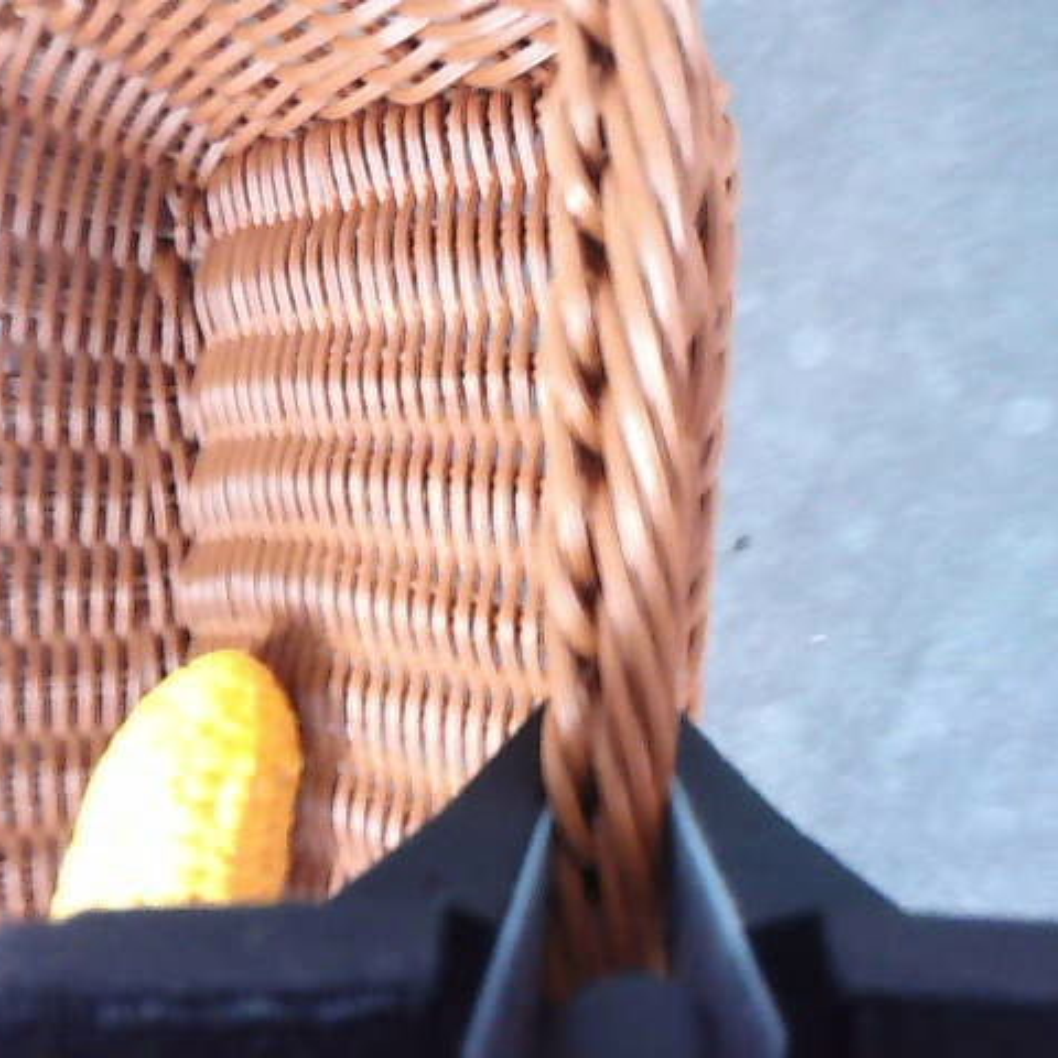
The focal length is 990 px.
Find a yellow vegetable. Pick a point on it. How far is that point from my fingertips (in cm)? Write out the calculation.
Where the fingertips would meet: pixel (618, 717), depth ~ 13.4 cm
Yellow vegetable: pixel (188, 803), depth ~ 17.9 cm
Forward = object depth - fingertip depth = 17.9 - 13.4 = 4.5 cm
Right of the fingertips ~ -7.7 cm
Down from the fingertips ~ 2.4 cm
Total distance = sqrt(forward**2 + right**2 + down**2) = sqrt(4.5**2 + (-7.7)**2 + 2.4**2) = 9.2 cm
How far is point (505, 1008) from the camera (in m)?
0.079
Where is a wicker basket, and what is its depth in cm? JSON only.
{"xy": [316, 309], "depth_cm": 21.4}
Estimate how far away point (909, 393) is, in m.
0.279
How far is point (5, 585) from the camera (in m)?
0.211
